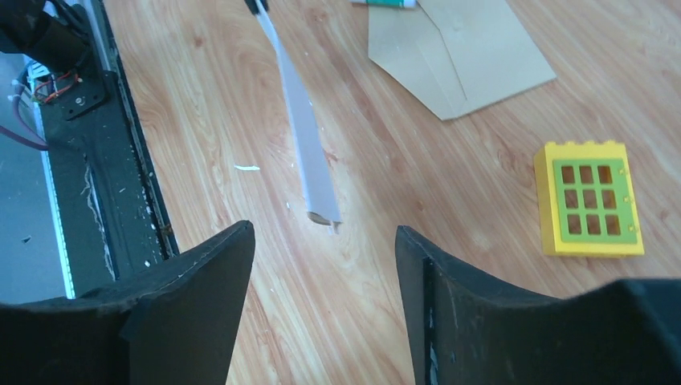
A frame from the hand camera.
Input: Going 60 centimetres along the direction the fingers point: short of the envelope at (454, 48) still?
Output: No
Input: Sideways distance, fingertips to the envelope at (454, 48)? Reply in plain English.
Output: The side offset from the fingertips to the envelope at (454, 48) works out to 138 millimetres to the right.
